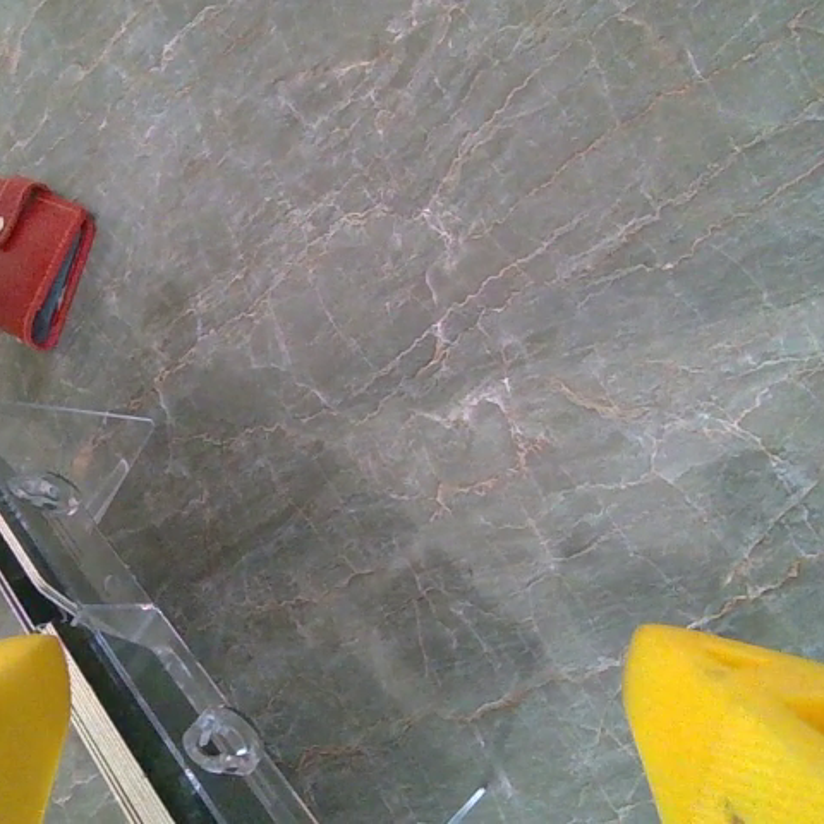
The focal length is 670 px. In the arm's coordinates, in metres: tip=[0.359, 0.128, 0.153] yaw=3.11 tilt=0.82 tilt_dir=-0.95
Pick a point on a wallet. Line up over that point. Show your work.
Wallet: at (12, 258)
Where the gripper would land: (581, 582)
Gap right in the picture ≈ -0.277 m
Gap up in the picture ≈ 0.156 m
Picture right, in the arm's axes = (cos(yaw), sin(yaw)) = (cos(3.11), sin(3.11)) = (-1.000, 0.032)
Picture up, in the arm's axes = (-sin(yaw), cos(yaw)) = (-0.032, -1.000)
Move = gap right · picture right + gap up · picture up = -0.277 · (-1.000, 0.032) + 0.156 · (-0.032, -1.000) = (0.272, -0.165) m
Target = tip + move = (0.359, 0.128) + (0.272, -0.165) = (0.631, -0.037) m
Distance to move = √(0.272² + (-0.165)²) = 0.318 m
Lined up before moving (within 0.02 m)? 0.318 ≥ 0.02, so no
